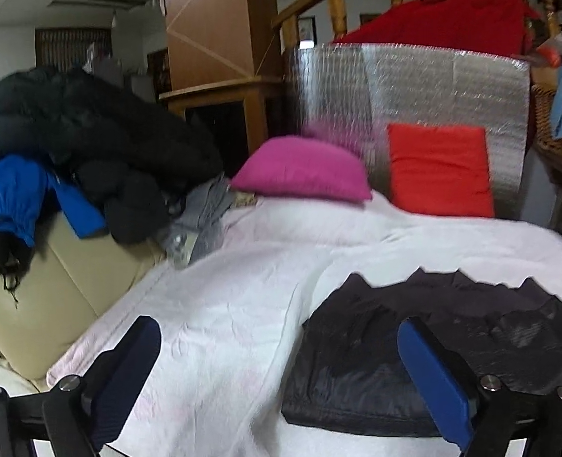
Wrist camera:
Which object has the greater depth, the black shiny garment @ (504, 341) or the pink pillow @ (303, 169)?
Answer: pink pillow
What's the distance to the cream sofa @ (30, 288) from the camera position? (in centimetres)
Answer: 45.5
Where along the depth axis is the white bed cover @ (228, 288), counting from the camera? (in centimetres)
Answer: 63.9
The surface at (51, 121) and the silver board @ (407, 86): which one is nearer to the camera?
Answer: surface at (51, 121)
Depth check: which is nearer the camera, the surface at (432, 315) or the red pillow @ (440, 167)?
Answer: surface at (432, 315)
The surface at (489, 106) vs the surface at (328, 379), which is nearer the lens?
Answer: surface at (328, 379)
How far from the camera would you say the surface at (307, 321) is? (in centimetres)
Answer: 45.0
